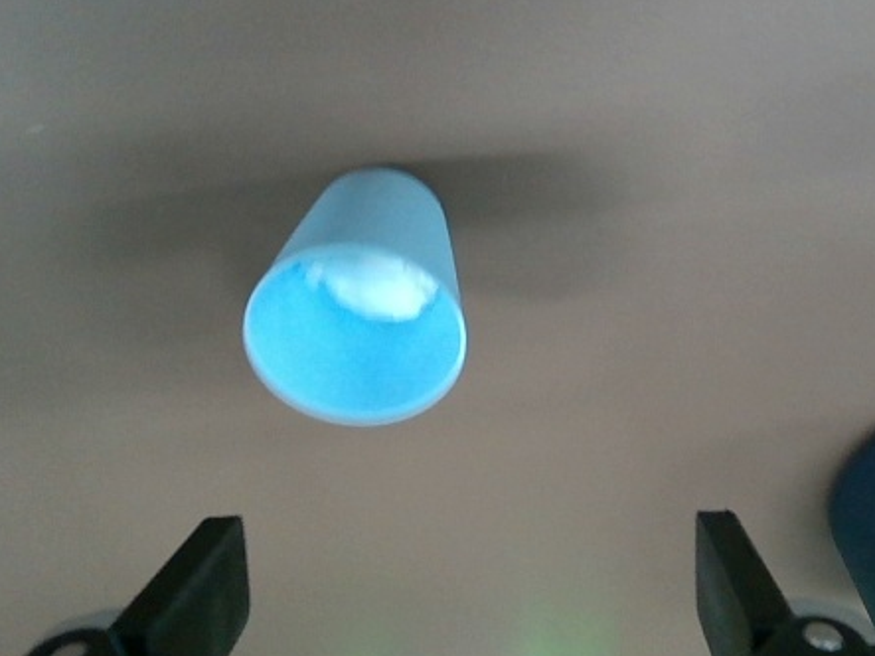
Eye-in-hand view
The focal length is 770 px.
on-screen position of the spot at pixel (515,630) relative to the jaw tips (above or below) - below
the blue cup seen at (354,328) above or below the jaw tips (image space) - above
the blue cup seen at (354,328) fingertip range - 170mm
